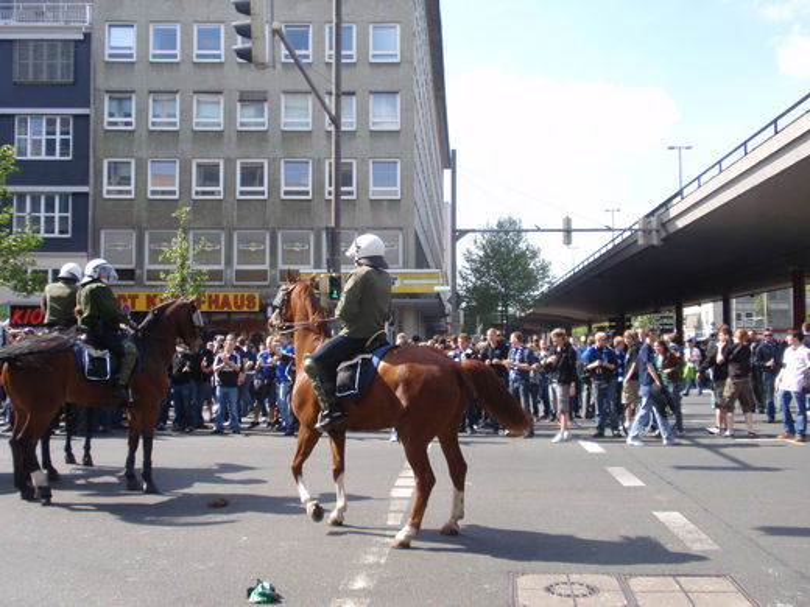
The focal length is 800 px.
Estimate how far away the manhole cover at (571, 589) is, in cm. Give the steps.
Endpoints: (545, 587), (597, 593)
True size: about 36.0 cm
Size in the image = sqrt((597 - 545)^2 + (593 - 587)^2) = 52 px
Depth = focal length * true size / size in the image = 800 * 36.0 / 52 = 553.8 cm
